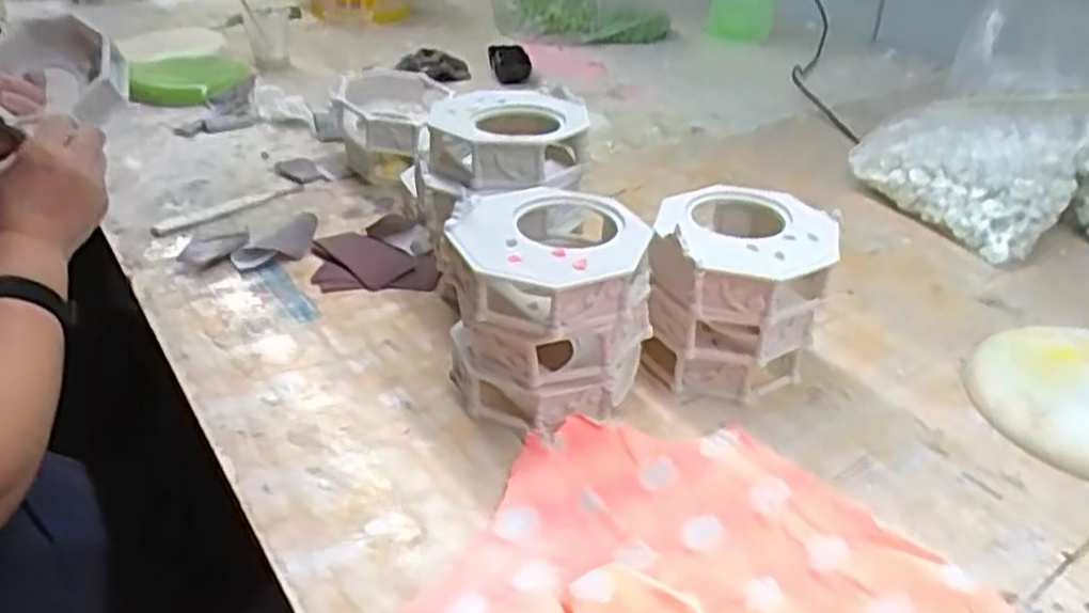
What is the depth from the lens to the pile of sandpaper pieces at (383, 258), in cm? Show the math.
Opposite edges: (311, 278), (440, 278)
Real size parallel to the image plane ~ 10.7 cm
Size in the image = 440 - 311 = 129 px
Focal length ~ 840 px
Depth = focal length * real size / size in the image = 840 * 10.7 / 129 = 69.7 cm
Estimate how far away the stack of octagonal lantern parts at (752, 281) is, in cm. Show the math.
Opposite edges: (740, 186), (740, 401)
Real size parallel to the image plane ~ 14.6 cm
Size in the image = 401 - 186 = 215 px
Depth = focal length * real size / size in the image = 840 * 14.6 / 215 = 57.0 cm
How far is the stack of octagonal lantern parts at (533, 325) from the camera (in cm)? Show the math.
Opposite edges: (545, 187), (545, 435)
Real size parallel to the image plane ~ 15.6 cm
Size in the image = 435 - 187 = 248 px
Depth = focal length * real size / size in the image = 840 * 15.6 / 248 = 52.8 cm
